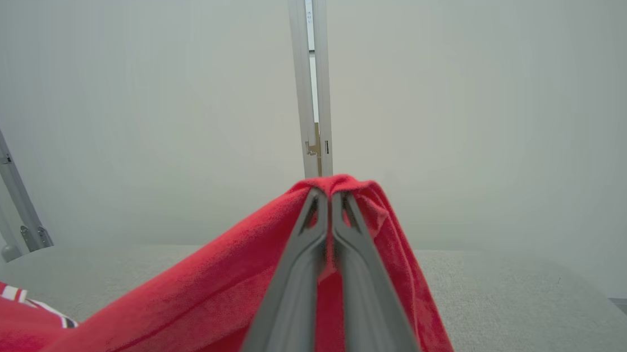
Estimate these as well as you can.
distant one of the spot at pixel x=522, y=56, the spot at pixel x=600, y=274 ... the spot at pixel x=600, y=274
3D distance between the spot at pixel x=470, y=33 and the spot at pixel x=475, y=286 ... 0.509 m
camera depth of the spot at pixel x=475, y=286 ... 0.393 m
front-most of the spot at pixel x=131, y=1, the spot at pixel x=470, y=33 ... the spot at pixel x=470, y=33
distance from camera to the spot at pixel x=575, y=88 ... 0.567 m
